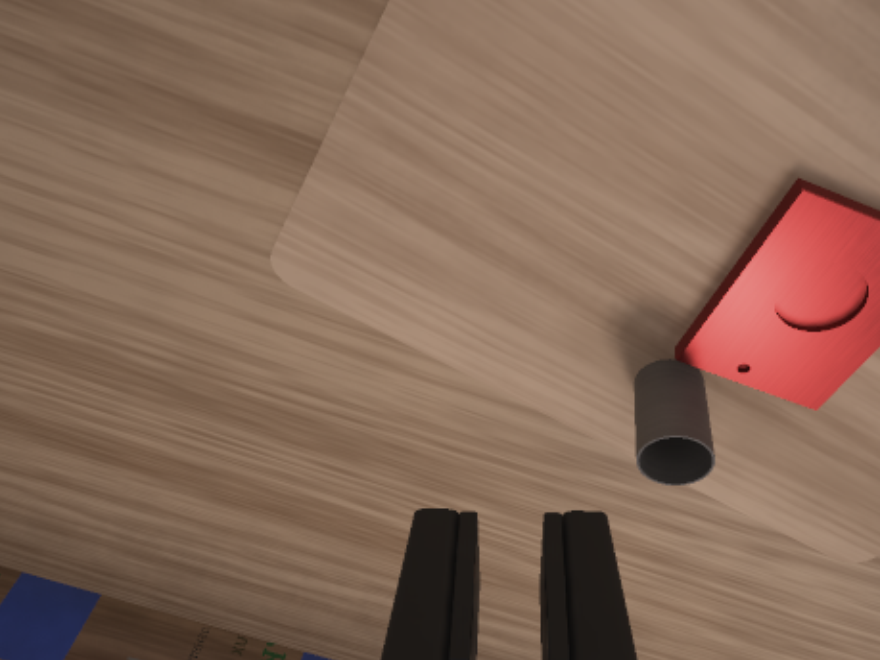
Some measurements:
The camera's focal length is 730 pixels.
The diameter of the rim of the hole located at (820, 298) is 3.6 cm.
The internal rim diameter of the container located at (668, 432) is 3.0 cm.
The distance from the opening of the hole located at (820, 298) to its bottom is 0.3 cm.
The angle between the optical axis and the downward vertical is 43 deg.
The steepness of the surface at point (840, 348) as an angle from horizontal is 0 deg.
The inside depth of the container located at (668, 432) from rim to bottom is 3.7 cm.
